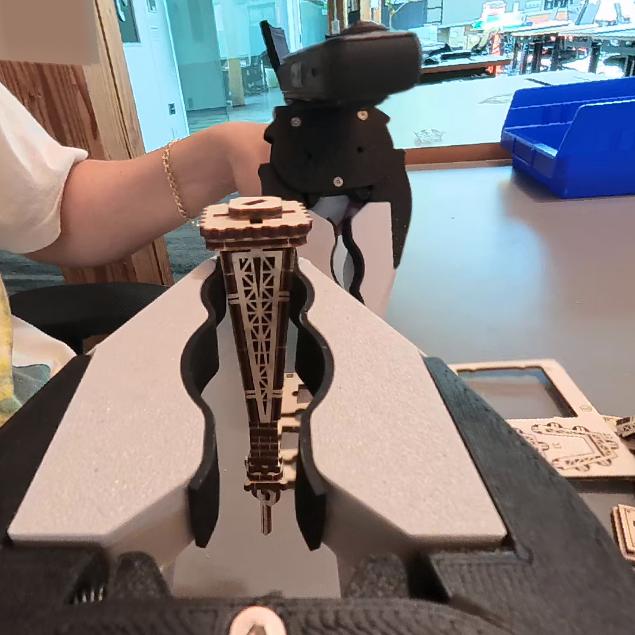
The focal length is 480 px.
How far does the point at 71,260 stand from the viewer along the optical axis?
0.431 meters

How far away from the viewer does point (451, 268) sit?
44.3 cm

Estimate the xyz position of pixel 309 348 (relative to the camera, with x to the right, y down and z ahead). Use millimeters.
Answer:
(-2, 6, 103)

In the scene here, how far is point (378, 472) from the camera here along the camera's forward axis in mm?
74

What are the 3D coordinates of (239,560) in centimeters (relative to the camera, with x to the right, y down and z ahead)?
(-3.4, 10.1, 20.1)

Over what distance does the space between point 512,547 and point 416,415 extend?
24mm

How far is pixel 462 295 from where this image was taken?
39.8 cm

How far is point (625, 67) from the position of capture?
4.462m

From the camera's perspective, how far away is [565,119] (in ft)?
2.376

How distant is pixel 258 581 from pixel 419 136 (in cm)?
83.8

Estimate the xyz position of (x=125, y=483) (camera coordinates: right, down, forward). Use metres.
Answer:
(-0.028, 0.024, 0.067)

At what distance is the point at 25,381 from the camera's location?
32.8 cm

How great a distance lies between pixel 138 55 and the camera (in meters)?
4.364

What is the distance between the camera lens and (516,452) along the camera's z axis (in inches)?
3.14
